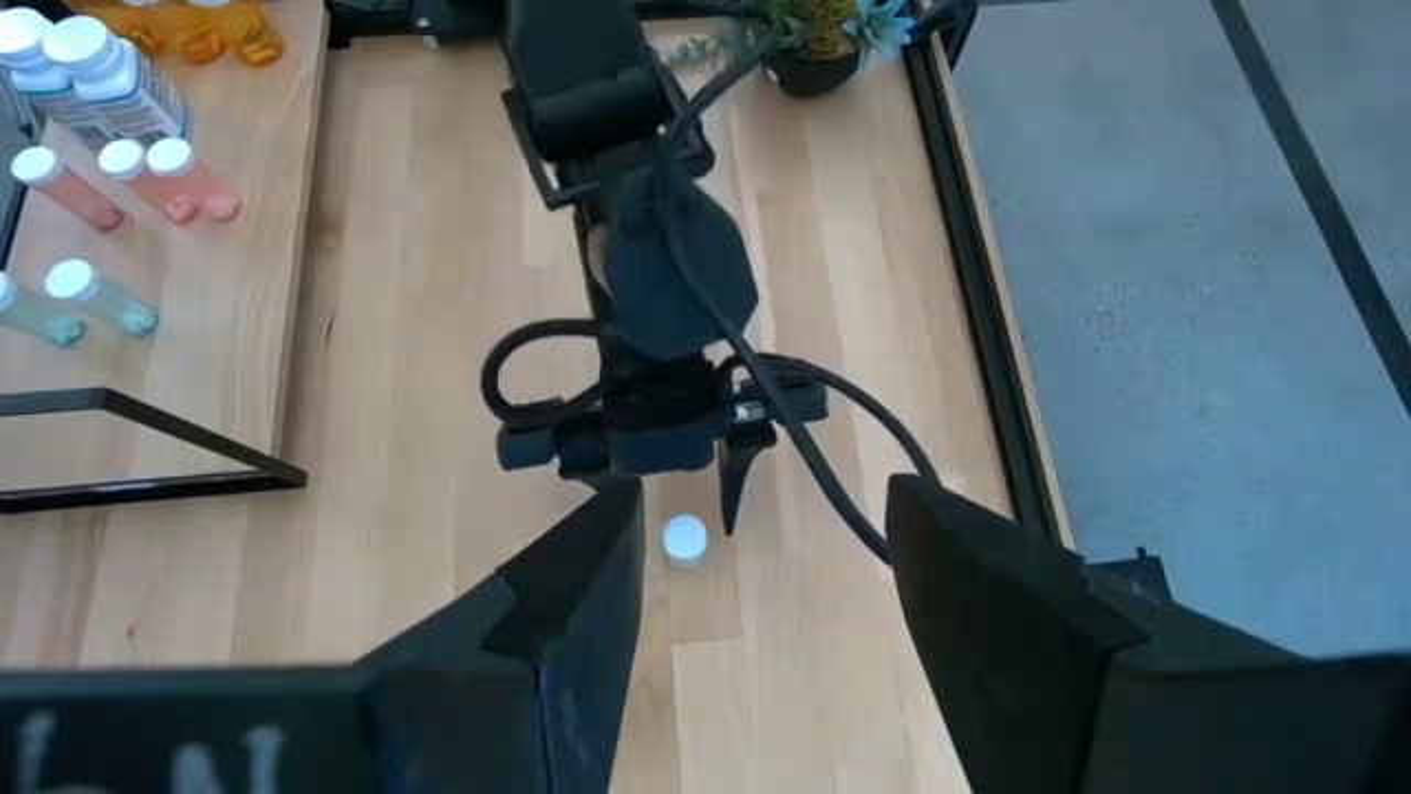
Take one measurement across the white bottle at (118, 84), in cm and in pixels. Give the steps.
Physical span ≈ 4.8 cm
Edge pixels: (96, 107), (146, 57)
Span in pixels = √((146 − 96)² + (107 − 57)²) = 71 px
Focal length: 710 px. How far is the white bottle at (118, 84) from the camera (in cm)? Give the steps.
Depth = focal length × physical span / span in pixels = 710 × 4.8 / 71 = 48.0 cm
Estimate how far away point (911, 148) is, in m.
0.59
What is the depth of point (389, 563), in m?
0.47
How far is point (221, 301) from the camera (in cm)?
48.9
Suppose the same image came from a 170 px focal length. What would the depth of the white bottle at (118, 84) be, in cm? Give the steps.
Depth = focal length × physical span / span in pixels = 170 × 4.8 / 71 = 11.5 cm
